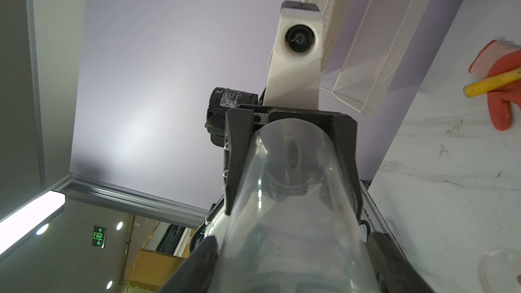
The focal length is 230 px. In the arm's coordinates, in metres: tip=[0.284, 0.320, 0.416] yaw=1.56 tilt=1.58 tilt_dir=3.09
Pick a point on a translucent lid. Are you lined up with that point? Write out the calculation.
Translucent lid: at (514, 283)
Going straight down, the gripper lands: right of the picture
Error right in the picture ≈ -0.061 m
Error up in the picture ≈ 0.086 m
Picture right, in the arm's axes = (cos(yaw), sin(yaw)) = (cos(1.56), sin(1.56)) = (0.011, 1.000)
Picture up, in the arm's axes = (-sin(yaw), cos(yaw)) = (-1.000, 0.011)
Move = error right × picture right + error up × picture up = -0.061 × (0.011, 1.000) + 0.086 × (-1.000, 0.011) = (-0.087, -0.060) m
New position = tip + move = (0.284, 0.320) + (-0.087, -0.060) = (0.197, 0.260) m
Length of the move = √((-0.087)² + (-0.060)²) = 0.106 m
Lined up (within 0.02 m)? 0.106 ≥ 0.02, so no
